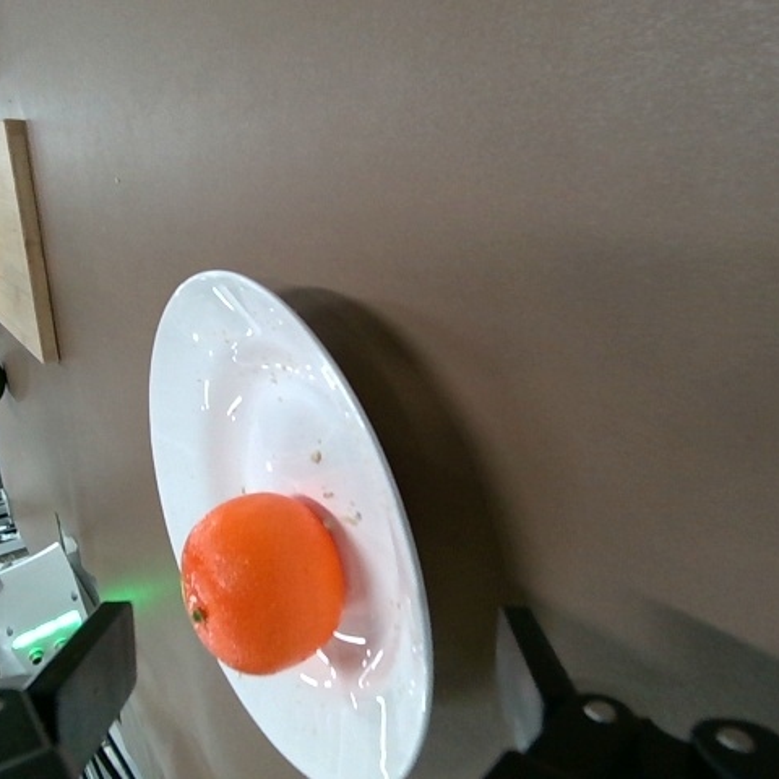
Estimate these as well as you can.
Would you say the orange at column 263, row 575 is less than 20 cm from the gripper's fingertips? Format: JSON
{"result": true}
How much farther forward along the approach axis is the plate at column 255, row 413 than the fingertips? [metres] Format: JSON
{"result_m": 0.141}
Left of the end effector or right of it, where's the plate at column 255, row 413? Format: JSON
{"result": "left"}
